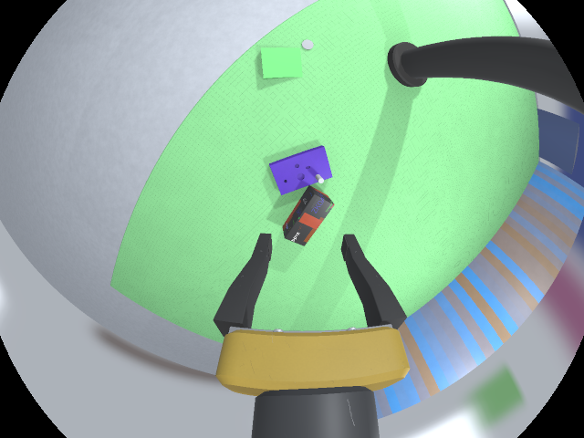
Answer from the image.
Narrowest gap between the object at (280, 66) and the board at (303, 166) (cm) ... 11.8
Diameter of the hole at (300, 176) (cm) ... 1.3
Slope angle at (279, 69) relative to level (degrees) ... 10
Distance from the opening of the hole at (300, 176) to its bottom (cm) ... 0.4
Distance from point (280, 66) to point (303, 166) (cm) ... 16.7
